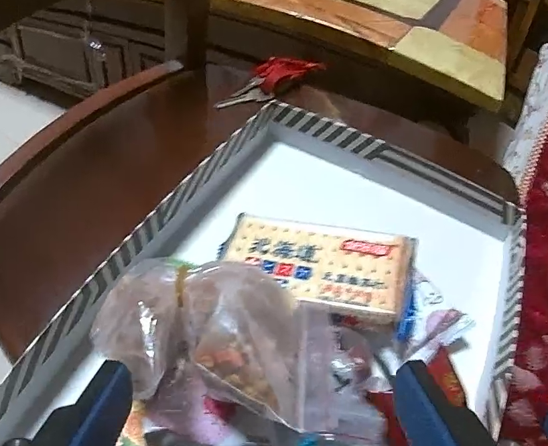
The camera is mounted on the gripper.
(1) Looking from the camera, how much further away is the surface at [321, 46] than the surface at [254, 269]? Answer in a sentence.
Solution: The surface at [321, 46] is farther from the camera than the surface at [254, 269] by 40.6 cm.
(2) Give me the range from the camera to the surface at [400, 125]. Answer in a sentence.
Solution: The surface at [400, 125] sits 39.1 cm from the camera.
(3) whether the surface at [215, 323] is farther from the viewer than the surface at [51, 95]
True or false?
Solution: False
